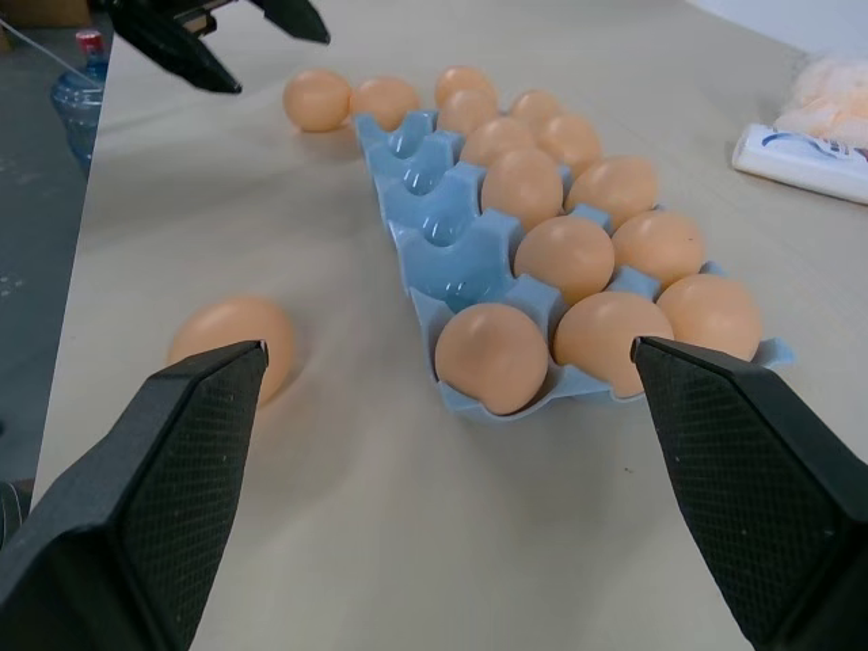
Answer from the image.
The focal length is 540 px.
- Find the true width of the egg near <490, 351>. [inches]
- 1.6 inches
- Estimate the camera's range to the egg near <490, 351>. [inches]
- 7.3 inches
